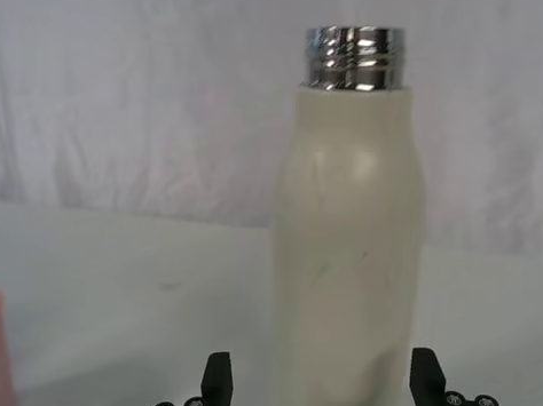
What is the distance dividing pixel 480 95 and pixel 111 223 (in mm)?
482

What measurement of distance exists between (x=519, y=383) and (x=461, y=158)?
301 millimetres

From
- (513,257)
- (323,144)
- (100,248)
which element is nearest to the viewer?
(323,144)

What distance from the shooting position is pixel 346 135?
170 millimetres

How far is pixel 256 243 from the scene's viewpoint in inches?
20.94

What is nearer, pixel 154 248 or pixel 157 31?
pixel 154 248

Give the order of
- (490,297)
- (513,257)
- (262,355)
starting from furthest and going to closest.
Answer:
(513,257) > (490,297) > (262,355)

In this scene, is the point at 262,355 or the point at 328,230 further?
the point at 262,355

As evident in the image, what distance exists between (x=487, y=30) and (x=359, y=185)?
0.419 meters

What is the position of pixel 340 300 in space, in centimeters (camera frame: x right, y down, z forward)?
(2.8, 4.0, 18.1)

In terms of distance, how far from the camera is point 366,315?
0.599ft

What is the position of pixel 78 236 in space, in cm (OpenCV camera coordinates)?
(-23.3, 4.1, 56.3)

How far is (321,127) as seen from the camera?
0.570 ft

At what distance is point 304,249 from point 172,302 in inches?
10.34

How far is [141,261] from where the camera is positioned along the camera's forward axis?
1.623 ft

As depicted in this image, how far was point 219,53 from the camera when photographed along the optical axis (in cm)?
58.6

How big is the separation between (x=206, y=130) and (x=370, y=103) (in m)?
0.479

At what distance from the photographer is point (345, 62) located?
0.169 meters

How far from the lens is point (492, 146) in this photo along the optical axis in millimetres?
516

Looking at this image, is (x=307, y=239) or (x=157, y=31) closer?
(x=307, y=239)

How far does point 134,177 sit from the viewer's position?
0.687 metres

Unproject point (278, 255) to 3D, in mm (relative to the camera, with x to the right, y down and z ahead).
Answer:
(3, 23, 200)

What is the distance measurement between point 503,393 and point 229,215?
43.9 centimetres
